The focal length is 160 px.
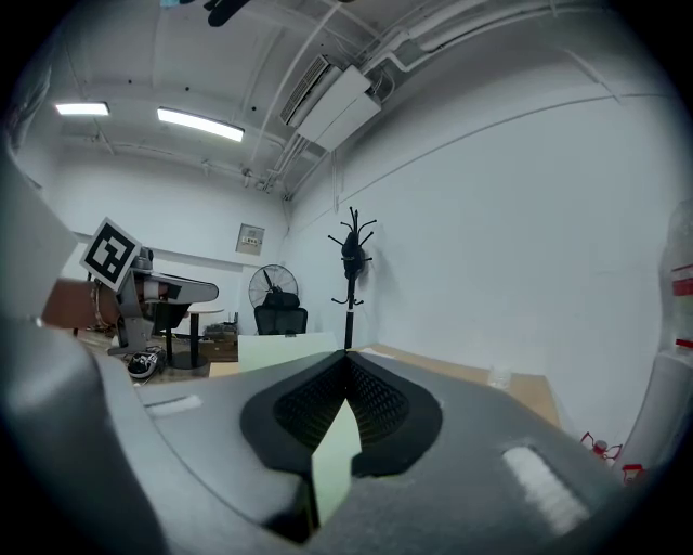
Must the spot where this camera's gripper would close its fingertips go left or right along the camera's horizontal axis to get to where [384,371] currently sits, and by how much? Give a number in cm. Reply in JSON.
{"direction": "right", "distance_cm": 2.7}

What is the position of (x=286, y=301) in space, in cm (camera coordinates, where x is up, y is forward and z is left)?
(-28.4, 154.2, 59.7)

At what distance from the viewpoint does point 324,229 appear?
76.75 inches

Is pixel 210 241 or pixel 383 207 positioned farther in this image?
pixel 210 241

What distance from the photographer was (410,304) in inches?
37.73

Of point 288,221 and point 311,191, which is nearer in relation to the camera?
point 311,191

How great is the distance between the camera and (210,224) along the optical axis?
84.90 inches

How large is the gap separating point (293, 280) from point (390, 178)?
5.564 ft

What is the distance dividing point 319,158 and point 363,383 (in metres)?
2.721

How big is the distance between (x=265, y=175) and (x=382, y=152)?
2130 mm

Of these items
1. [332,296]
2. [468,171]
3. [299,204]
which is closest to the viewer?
[468,171]

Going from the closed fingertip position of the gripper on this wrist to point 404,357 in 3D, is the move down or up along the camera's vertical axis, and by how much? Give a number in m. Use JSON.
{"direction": "down", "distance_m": 0.413}

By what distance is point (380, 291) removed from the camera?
116.6 cm

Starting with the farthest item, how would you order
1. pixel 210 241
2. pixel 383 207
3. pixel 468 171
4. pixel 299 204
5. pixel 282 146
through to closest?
pixel 299 204, pixel 210 241, pixel 282 146, pixel 383 207, pixel 468 171

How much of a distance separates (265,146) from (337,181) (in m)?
1.330

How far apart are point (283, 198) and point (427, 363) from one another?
345.1 centimetres

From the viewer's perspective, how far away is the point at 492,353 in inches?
22.22

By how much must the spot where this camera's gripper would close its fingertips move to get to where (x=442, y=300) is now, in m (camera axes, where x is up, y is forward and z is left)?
(-0.098, 0.705, -0.524)

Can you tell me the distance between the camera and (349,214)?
1.596m

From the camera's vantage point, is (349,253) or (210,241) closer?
(349,253)

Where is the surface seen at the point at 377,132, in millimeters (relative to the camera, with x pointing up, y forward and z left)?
(1507, 1430, -325)

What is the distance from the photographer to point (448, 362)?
27.79 inches

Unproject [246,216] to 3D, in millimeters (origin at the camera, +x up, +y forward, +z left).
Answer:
(1005, 2551, 1784)

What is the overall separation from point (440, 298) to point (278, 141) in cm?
268.2

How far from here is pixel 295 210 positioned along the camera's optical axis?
294.8 cm

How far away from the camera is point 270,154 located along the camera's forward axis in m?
2.100

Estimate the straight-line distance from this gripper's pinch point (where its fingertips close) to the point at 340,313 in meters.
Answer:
1.409
